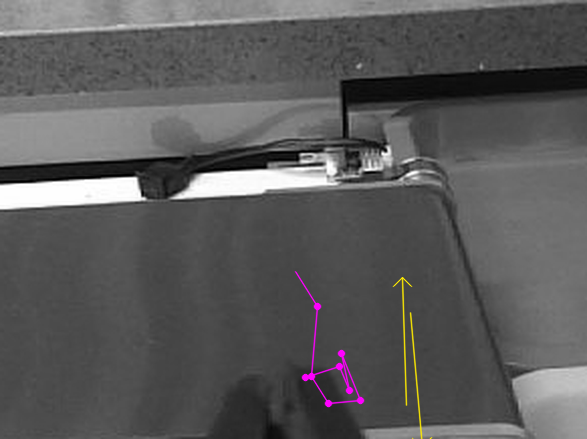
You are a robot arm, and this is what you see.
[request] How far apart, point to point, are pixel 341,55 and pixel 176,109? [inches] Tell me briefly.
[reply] Straight line: 4.1 in.
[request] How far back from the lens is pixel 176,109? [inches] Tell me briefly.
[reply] It's about 22.4 in away.
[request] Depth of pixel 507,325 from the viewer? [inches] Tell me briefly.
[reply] Looks like 16.9 in.
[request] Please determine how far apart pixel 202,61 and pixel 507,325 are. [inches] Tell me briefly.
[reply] 8.8 in
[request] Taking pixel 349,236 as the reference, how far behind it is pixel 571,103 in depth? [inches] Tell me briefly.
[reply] Pixel 571,103 is 7.1 in farther back.
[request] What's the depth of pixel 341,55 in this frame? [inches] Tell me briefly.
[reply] 21.1 in, roughly.
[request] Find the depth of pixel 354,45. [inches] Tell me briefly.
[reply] It's roughly 21.0 in from the lens.
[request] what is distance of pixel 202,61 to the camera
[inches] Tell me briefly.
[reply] Approximately 21.3 in.
